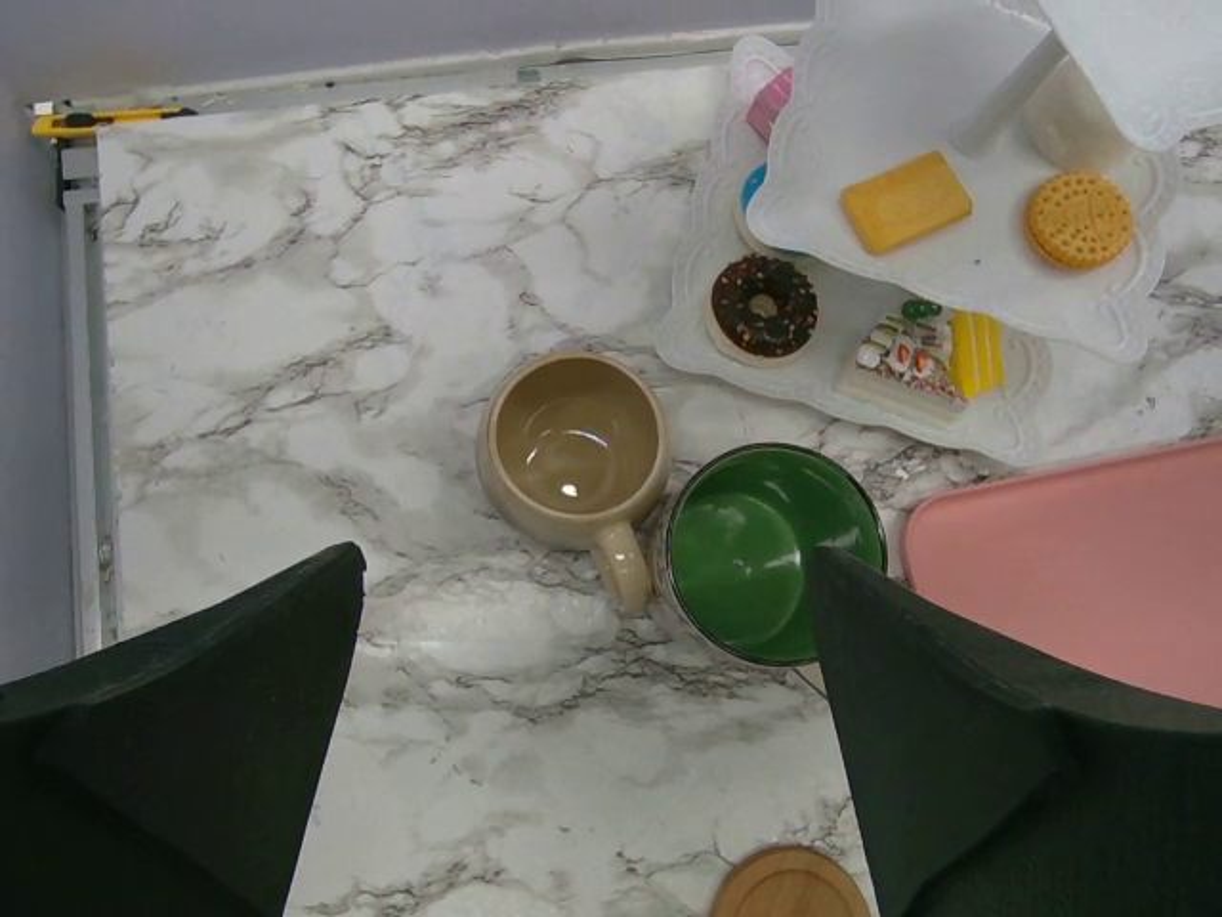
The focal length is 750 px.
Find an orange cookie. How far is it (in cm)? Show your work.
Location: (1079, 218)
Opposite edges: (1024, 221), (1135, 221)
Span in pixels = 1135 - 1024 = 111 px
Physical span ≈ 5.1 cm
Depth = focal length × physical span / span in pixels = 750 × 5.1 / 111 = 34.5 cm
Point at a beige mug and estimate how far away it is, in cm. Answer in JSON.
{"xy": [575, 446], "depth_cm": 43.2}
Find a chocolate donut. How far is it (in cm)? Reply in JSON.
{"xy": [764, 304], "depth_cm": 45.6}
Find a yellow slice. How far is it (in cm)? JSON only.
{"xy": [907, 201], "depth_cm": 35.0}
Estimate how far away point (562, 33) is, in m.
0.510
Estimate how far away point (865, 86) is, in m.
0.357
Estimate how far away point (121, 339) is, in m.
0.440
